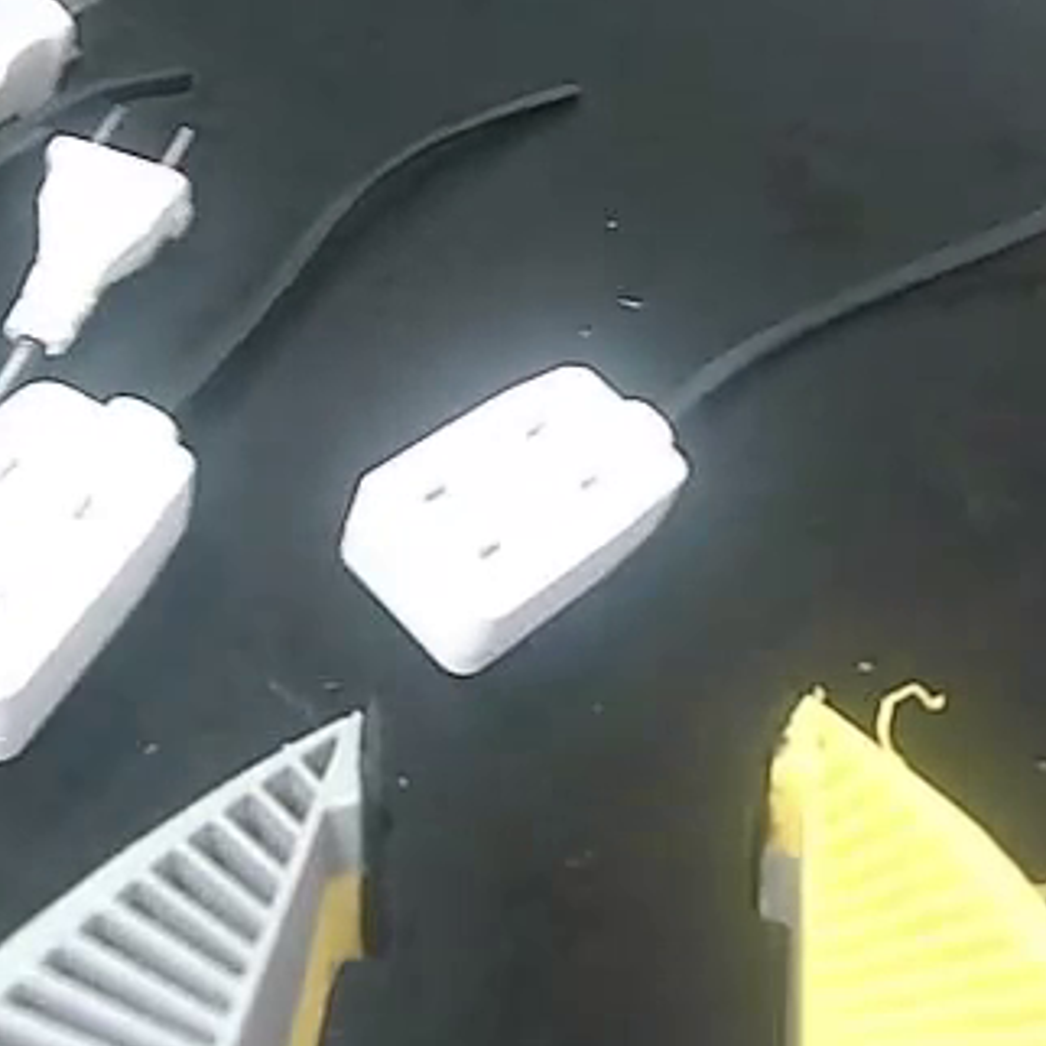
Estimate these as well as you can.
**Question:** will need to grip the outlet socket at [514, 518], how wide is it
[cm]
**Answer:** About 3.2cm

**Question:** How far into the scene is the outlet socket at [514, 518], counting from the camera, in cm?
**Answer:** About 21.6cm

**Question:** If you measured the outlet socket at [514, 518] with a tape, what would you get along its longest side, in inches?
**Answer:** About 2.2in

